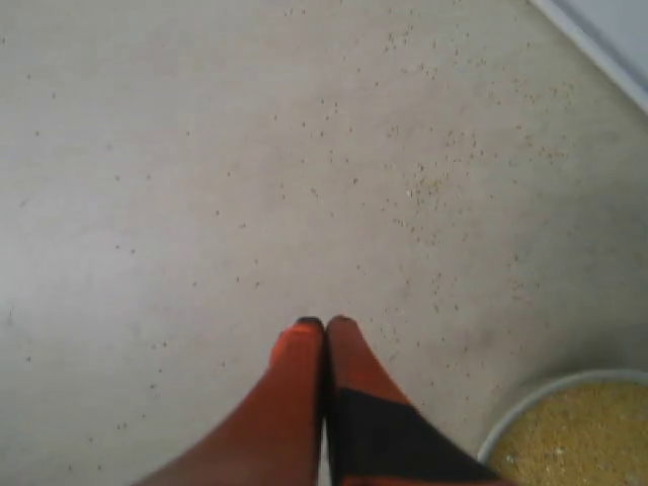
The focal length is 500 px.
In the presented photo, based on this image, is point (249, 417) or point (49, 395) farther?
point (49, 395)

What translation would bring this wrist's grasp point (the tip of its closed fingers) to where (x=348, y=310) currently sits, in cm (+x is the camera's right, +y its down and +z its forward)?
(1.3, 1.7, 15.0)

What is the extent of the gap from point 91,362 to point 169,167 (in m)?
0.114

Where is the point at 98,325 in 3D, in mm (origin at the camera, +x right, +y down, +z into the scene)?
(-121, 57, 271)

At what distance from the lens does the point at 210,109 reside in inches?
10.49

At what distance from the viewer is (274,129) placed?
0.875 feet

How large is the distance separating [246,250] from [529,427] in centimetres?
16.1

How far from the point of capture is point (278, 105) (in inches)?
10.47

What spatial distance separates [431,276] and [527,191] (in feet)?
0.221

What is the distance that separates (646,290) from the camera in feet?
0.879

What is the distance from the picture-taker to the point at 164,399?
27.2 cm

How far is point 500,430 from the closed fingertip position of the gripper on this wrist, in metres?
0.146

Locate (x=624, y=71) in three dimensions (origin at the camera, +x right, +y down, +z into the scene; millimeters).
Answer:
(153, -75, 255)

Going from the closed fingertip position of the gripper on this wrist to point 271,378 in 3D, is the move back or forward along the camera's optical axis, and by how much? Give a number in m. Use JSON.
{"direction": "back", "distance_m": 0.032}

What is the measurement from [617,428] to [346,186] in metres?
0.169

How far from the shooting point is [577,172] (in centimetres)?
26.5

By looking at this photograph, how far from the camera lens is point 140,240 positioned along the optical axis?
0.884 feet

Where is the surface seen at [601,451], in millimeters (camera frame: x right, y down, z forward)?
(127, 105, 229)

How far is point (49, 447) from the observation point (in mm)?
274

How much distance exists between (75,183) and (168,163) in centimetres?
5.1

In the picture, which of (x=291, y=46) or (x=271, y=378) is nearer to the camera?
(x=271, y=378)

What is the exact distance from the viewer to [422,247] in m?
0.268

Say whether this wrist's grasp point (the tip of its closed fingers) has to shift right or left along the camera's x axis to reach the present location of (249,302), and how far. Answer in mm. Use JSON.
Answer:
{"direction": "left", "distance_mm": 41}

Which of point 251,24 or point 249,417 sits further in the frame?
point 251,24

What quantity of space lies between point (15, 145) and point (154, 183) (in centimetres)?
7.6
